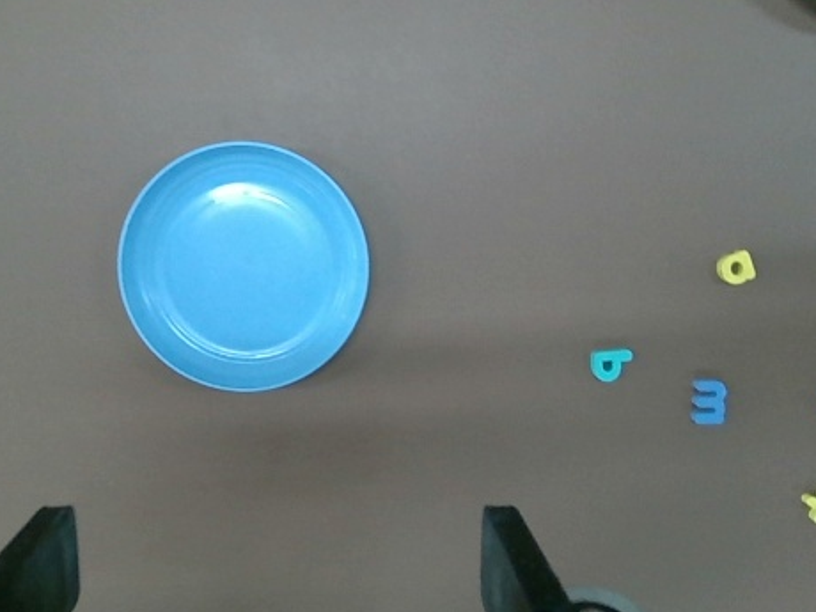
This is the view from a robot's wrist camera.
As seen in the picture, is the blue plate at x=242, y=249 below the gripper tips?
No
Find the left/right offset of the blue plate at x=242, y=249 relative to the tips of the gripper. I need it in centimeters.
Left by 5.7cm
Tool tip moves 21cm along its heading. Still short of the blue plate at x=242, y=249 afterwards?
Yes
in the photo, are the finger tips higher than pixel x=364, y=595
Yes
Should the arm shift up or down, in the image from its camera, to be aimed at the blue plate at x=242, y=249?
Up
